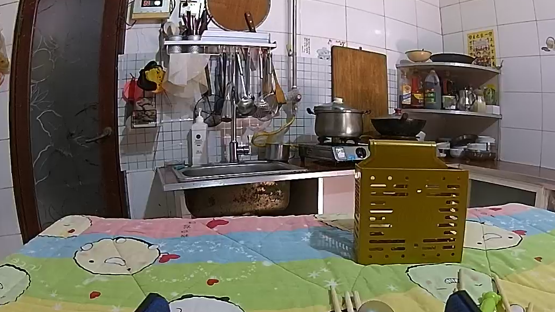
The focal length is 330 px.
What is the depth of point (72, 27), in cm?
123.2
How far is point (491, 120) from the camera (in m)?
2.056
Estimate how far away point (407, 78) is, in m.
2.169
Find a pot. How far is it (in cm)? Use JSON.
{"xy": [338, 121], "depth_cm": 157.0}
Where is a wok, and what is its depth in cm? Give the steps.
Pixel: (398, 124)
Edges: (371, 123), (425, 125)
Apparent span = √((425 - 371)² + (125 - 123)²) = 54 px
True span ≈ 30.4 cm
Distance = focal length · true span / apparent span = 330 · 30.4 / 54 = 185.8 cm
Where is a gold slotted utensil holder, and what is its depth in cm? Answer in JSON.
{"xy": [411, 210], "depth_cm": 42.4}
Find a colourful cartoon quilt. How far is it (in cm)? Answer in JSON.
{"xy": [198, 270], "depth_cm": 40.5}
